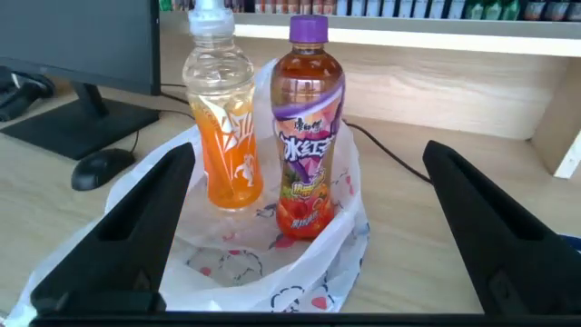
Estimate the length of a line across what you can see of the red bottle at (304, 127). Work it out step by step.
Physical size ≈ 5.5 cm
Edge pixels: (274, 127), (339, 127)
Size in pixels = 339 - 274 = 65 px
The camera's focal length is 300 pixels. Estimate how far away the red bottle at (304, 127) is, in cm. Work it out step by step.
Distance = focal length × physical size / size in pixels = 300 × 5.5 / 65 = 25.4 cm
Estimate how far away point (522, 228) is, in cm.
8.0
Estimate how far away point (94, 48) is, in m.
0.42
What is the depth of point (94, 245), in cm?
7.2
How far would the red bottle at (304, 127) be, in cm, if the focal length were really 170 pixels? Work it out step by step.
Distance = focal length × physical size / size in pixels = 170 × 5.5 / 65 = 14.4 cm
